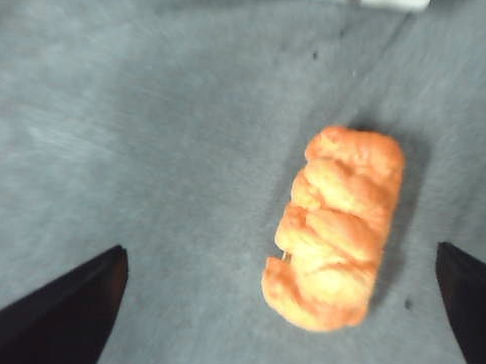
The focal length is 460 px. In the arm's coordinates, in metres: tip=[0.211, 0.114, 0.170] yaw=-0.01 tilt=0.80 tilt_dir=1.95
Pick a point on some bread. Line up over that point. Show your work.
Bread: pixel (339, 226)
Going straight down, the gripper lands at: (367, 287)
Gap right in the picture ≈ -0.010 m
Gap up in the picture ≈ 0.029 m
Picture right, in the arm's axes = (cos(yaw), sin(yaw)) = (cos(-0.01), sin(-0.01)) = (1.000, -0.010)
Picture up, in the arm's axes = (-sin(yaw), cos(yaw)) = (0.010, 1.000)
Move = gap right × picture right + gap up × picture up = -0.010 × (1.000, -0.010) + 0.029 × (0.010, 1.000) = (-0.010, 0.029) m
Target = tip + move = (0.211, 0.114) + (-0.010, 0.029) = (0.201, 0.143) m
Length of the move = √((-0.010)² + 0.029²) = 0.031 m
Lined up already (within 0.02 m)? 0.031 ≥ 0.02, so no
